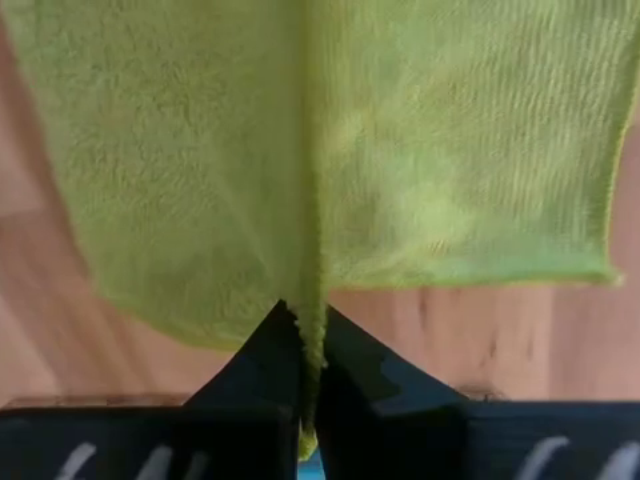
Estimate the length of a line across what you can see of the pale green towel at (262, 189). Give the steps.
True size ≈ 18.3 cm
Opposite edges: (60, 189), (610, 189)
Size in pixels = 610 - 60 = 550 px
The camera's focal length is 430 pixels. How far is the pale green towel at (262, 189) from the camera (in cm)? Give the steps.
Depth = focal length × true size / size in pixels = 430 × 18.3 / 550 = 14.3 cm
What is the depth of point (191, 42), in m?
0.129
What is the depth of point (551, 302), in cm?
15.7
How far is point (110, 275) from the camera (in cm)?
17.5
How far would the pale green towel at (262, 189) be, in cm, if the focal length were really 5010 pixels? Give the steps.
Depth = focal length × true size / size in pixels = 5010 × 18.3 / 550 = 166.7 cm
